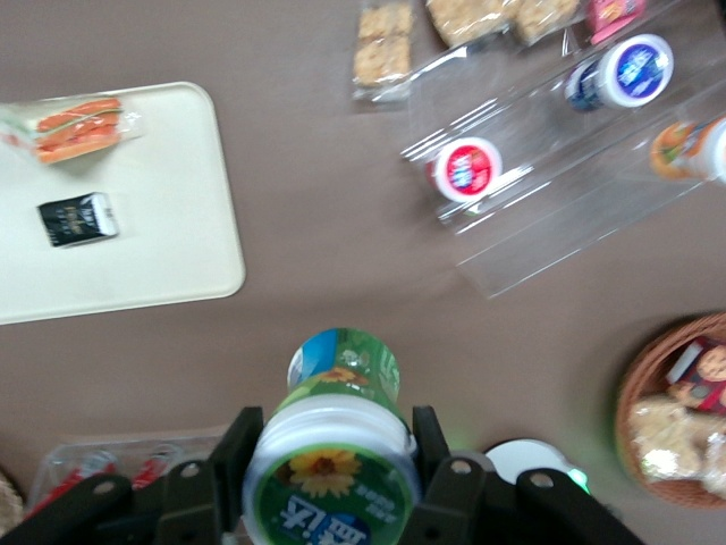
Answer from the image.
> How far is the tray seen at x=170, y=204 from me, looking through this camera? Reply in plain English.
It's roughly 555 millimetres from the lens.
> is pixel x=170, y=332 further away than 1100 millimetres from cam
Return a boolean.
false
> Which is nearest the camera out of the green gum and pixel x=441, y=357? Reply in plain English.
It looks like the green gum is nearer.
> How far are pixel x=692, y=68 and pixel x=506, y=140 from each other? Reply in plain English.
It comes to 237 millimetres.
